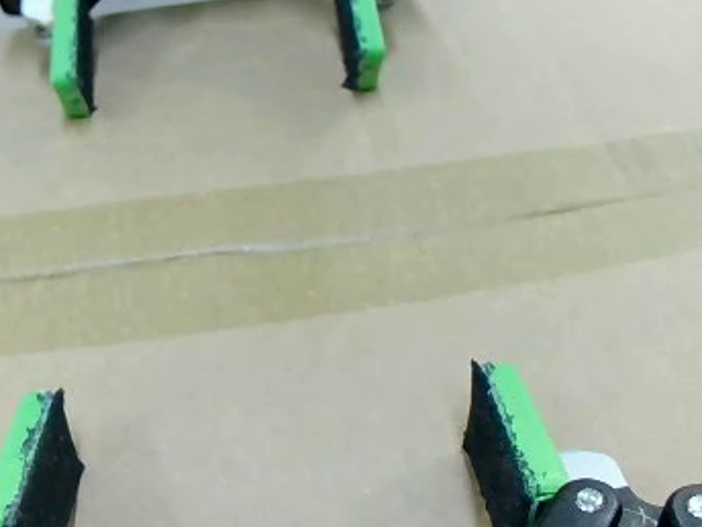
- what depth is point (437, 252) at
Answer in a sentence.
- Measured from the camera, point (437, 252) is 195mm away.
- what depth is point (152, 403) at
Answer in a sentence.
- Measured from the camera, point (152, 403) is 162mm away.
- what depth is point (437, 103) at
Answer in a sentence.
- Measured from the camera, point (437, 103) is 233mm away.
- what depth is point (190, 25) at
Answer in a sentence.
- Measured from the camera, point (190, 25) is 255mm away.
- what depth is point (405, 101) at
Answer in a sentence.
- Measured from the camera, point (405, 101) is 232mm away.
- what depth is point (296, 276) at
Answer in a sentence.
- Measured from the camera, point (296, 276) is 187mm away.
